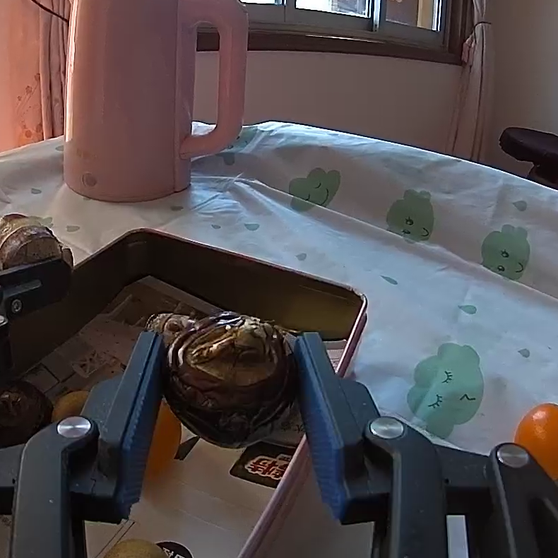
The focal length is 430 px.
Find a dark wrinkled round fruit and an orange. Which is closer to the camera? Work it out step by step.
Dark wrinkled round fruit: pixel (229, 381), depth ≈ 10.2 cm
Orange: pixel (547, 432), depth ≈ 14.3 cm
Depths: 10.2 < 14.3
Closer: dark wrinkled round fruit
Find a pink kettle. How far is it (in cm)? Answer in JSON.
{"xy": [132, 142], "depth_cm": 39.5}
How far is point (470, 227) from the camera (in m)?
0.33
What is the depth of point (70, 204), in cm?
40.2
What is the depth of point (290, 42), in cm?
132.6
